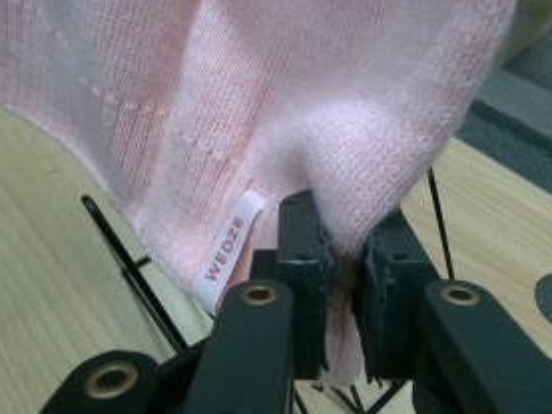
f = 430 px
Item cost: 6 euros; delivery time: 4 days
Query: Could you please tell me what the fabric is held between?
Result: The black gripper's jaws
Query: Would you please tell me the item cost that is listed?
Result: The listed item cost is 6 euros.
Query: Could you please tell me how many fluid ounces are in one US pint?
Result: There are 16 US fluid ounces in one US pint.
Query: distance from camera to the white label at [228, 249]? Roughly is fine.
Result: around 0.14 meters
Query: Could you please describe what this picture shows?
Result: A black robotic gripper is pinching a piece of pale pink knitted fabric with a small white brand tag, above a light wood-look surface.
